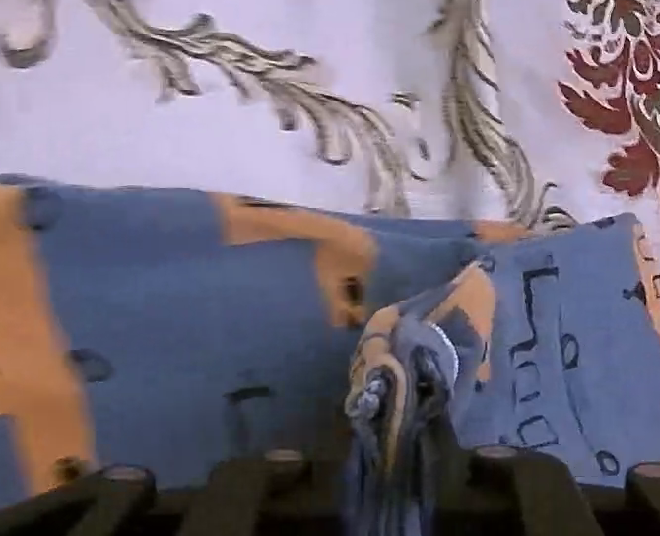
Could you tell me how far apart the surface at (22, 242) and the surface at (626, 35) really are? Roughly is fine. Reply in plain English. Roughly 307 millimeters in a straight line.
Measure how far the surface at (69, 378) and the surface at (250, 230) are from each other. Roughly is fine. Reply in plain English. Around 61 millimeters.
Give the depth of the surface at (69, 378) relative to the camera. Roughly is fine. Reply in plain English. The camera is 159 millimeters from the surface at (69, 378).
Find the difference in distance from the camera, the surface at (476, 194) versus the surface at (430, 320). Roughly is fine. Reply in plain English. Roughly 85 millimeters farther from the camera.
distance from camera to the surface at (250, 230)? Roughly is fine. Reply in plain English. The camera is 191 millimeters from the surface at (250, 230).
Give me the depth of the surface at (626, 35). Roughly is fine. Reply in plain English. 339 millimeters.
